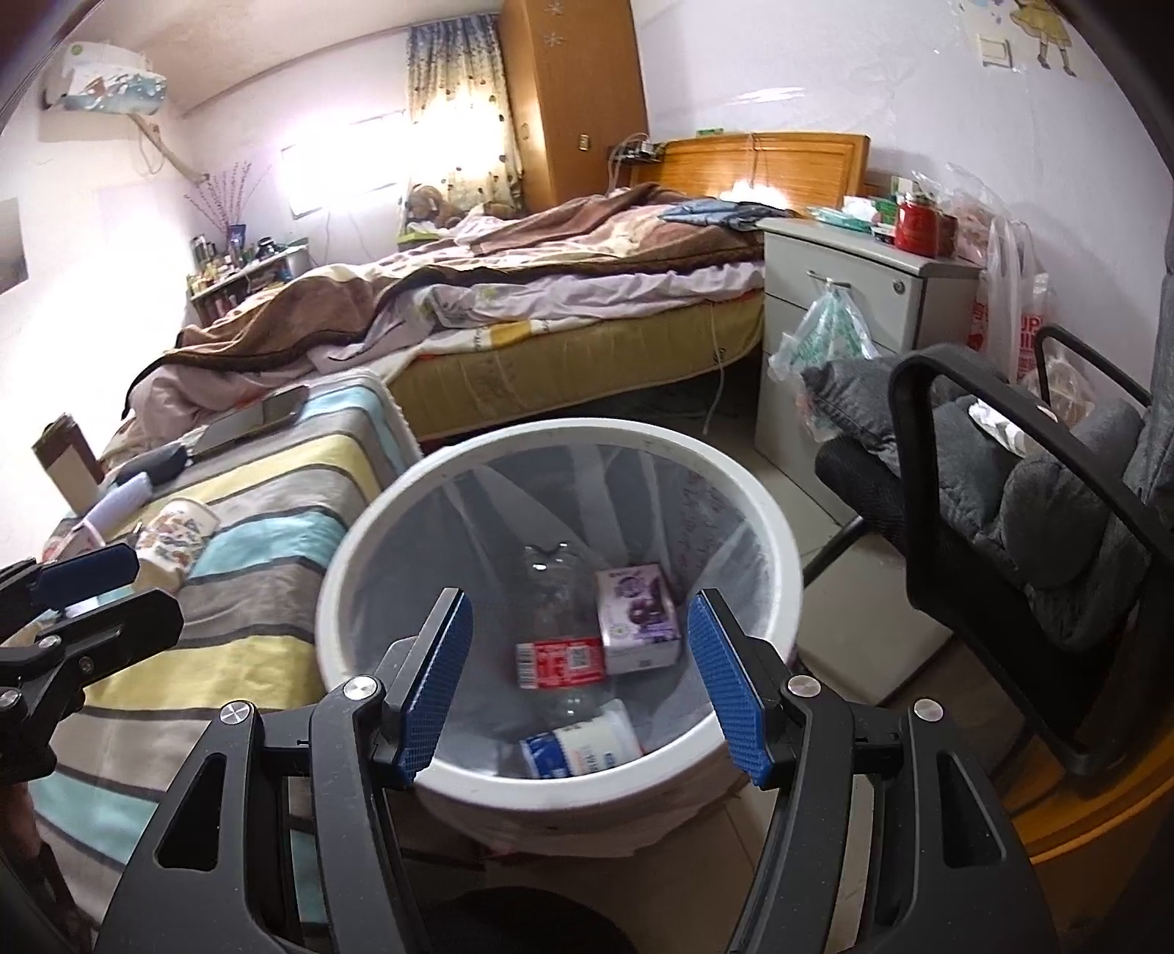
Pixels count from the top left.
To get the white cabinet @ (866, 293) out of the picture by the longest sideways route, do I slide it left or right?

left

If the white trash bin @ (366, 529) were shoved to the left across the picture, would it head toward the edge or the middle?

the edge

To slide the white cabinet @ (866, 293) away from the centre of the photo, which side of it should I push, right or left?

left

